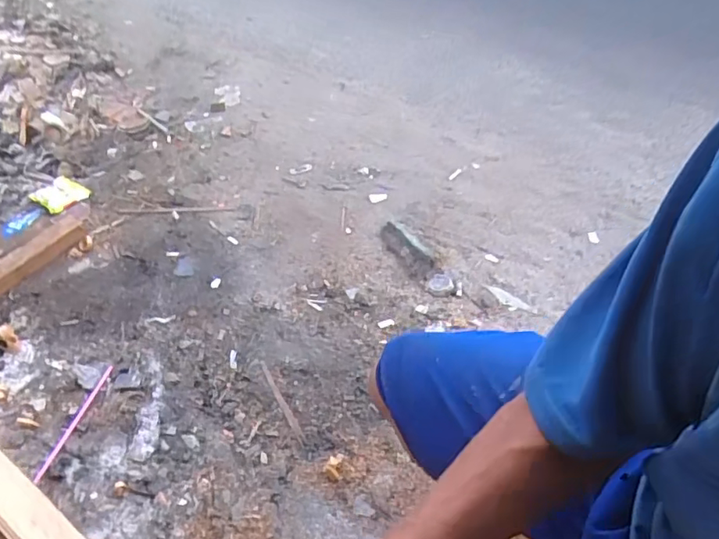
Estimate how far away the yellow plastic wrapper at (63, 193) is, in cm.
138.0
